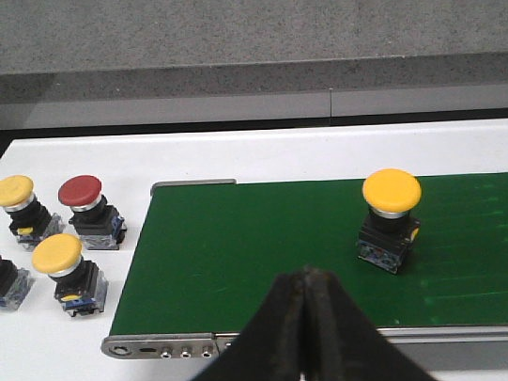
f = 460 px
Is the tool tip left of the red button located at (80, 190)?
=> no
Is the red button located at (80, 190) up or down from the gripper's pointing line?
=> down
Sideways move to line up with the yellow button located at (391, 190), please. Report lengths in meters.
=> right: 0.066 m
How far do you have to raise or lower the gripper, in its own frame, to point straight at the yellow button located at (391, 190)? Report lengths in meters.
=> down: 0.035 m
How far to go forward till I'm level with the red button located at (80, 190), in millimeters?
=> 302 mm
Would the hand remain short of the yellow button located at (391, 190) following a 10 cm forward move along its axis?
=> yes
